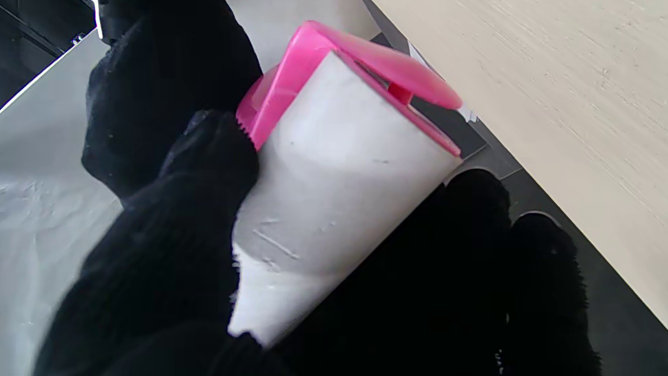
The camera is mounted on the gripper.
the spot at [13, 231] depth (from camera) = 79.6 centimeters.
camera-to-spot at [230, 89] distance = 15.7 centimeters.
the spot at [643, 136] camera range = 23.5 centimeters.
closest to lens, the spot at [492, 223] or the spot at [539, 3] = The spot at [492, 223].
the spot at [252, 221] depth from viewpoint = 10.2 centimeters.
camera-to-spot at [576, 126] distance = 29.7 centimeters.
